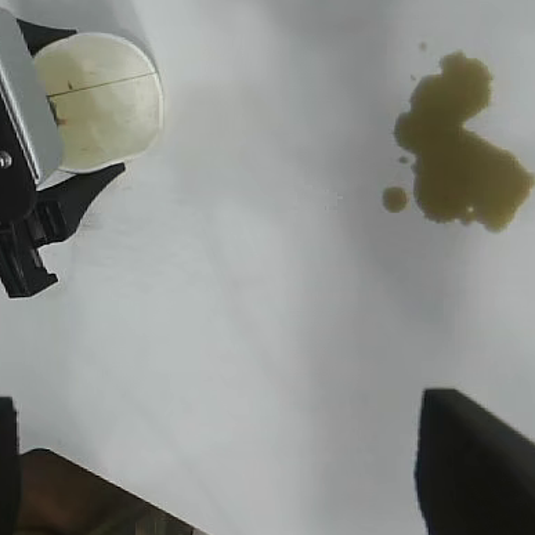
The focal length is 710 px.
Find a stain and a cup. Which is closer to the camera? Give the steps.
Stain: pixel (463, 170), depth ≈ 30.1 cm
Cup: pixel (104, 98), depth ≈ 37.9 cm
Comparison: 30.1 < 37.9
Closer: stain
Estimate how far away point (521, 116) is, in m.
0.28
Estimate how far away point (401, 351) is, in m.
0.33
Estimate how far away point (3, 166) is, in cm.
26.6
